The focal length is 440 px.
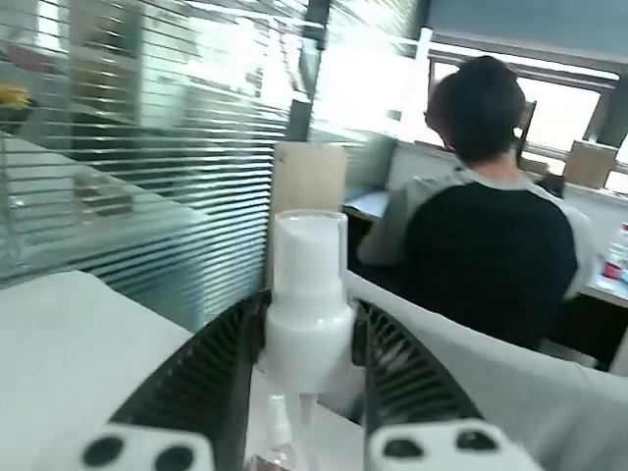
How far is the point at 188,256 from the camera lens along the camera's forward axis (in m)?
1.157

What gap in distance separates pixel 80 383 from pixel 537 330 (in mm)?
881

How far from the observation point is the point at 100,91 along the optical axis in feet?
2.691

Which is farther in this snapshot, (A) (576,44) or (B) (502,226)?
(A) (576,44)

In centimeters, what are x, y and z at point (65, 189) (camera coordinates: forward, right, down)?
(82.7, -48.0, -8.6)

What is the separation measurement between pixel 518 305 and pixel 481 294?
0.256 ft

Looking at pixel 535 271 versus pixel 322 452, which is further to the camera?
pixel 535 271

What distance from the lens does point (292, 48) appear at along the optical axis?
4.080 feet

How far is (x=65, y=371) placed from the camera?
1.984 feet

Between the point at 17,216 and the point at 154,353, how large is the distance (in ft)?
1.169

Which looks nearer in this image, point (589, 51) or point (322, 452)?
point (322, 452)

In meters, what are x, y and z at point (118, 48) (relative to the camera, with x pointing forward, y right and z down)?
(0.823, -0.379, -0.348)

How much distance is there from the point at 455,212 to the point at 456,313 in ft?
0.750

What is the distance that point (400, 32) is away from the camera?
69.89 inches

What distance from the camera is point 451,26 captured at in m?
2.014

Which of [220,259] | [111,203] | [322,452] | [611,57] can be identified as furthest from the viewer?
[611,57]

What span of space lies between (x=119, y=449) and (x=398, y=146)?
7.181 feet

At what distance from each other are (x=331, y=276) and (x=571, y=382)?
0.477 meters

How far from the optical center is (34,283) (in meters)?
0.787

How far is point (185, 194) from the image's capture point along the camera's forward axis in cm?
108.1

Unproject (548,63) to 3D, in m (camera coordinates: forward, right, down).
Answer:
(1.898, 0.964, -0.738)

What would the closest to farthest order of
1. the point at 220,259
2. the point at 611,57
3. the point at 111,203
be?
the point at 111,203 < the point at 220,259 < the point at 611,57

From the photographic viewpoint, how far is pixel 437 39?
2.054 m
